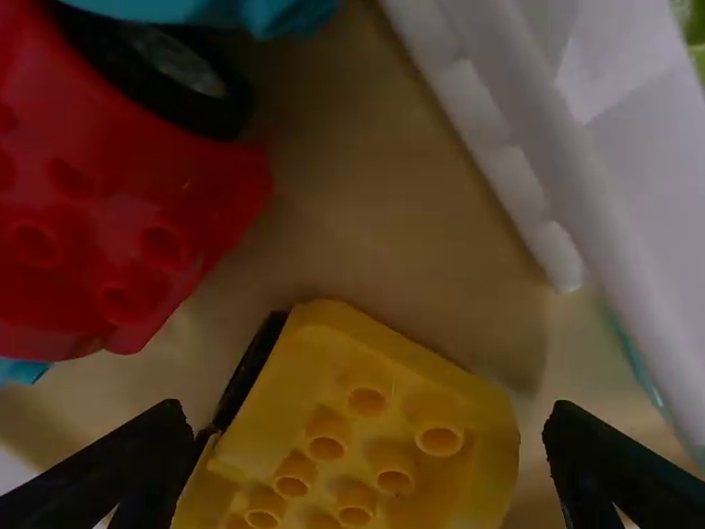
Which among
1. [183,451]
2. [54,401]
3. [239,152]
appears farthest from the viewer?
[54,401]

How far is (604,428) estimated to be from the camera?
77 millimetres

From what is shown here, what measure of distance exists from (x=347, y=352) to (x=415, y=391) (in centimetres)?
1.7

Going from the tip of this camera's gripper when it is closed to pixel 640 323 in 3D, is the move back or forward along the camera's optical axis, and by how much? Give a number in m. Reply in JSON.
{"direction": "back", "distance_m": 0.046}

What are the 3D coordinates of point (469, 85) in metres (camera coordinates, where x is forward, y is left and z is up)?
(0.075, -0.019, 0.032)

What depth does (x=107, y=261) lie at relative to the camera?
79 millimetres

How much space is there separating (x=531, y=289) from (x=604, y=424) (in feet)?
0.100

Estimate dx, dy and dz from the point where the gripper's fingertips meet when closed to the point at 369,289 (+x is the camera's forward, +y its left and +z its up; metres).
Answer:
(0.006, -0.001, 0.030)

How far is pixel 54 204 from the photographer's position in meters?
0.074

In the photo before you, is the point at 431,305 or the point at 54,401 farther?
the point at 54,401

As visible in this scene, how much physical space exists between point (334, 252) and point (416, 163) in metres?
0.027

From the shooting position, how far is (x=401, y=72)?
0.255 feet

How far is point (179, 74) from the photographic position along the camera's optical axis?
6.4 cm

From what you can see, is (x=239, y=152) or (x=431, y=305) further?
(x=431, y=305)

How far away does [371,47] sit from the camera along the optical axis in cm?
7.7

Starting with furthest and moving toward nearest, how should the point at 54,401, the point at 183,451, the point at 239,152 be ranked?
the point at 54,401, the point at 183,451, the point at 239,152

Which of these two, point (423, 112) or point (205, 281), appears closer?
point (423, 112)

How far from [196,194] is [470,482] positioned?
0.079 meters

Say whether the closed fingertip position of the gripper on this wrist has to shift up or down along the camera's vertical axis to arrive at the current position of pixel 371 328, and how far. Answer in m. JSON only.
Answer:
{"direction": "up", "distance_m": 0.021}

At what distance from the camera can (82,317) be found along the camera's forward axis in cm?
8.2

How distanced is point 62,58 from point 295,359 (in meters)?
0.062

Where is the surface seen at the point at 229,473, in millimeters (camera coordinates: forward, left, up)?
(98, 30, -47)

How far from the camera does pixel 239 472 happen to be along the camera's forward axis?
0.322ft

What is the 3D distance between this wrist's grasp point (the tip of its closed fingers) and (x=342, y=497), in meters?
0.020

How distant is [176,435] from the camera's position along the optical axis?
0.089 m

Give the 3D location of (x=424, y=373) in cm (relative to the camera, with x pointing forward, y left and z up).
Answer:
(9.1, -1.3, -2.2)
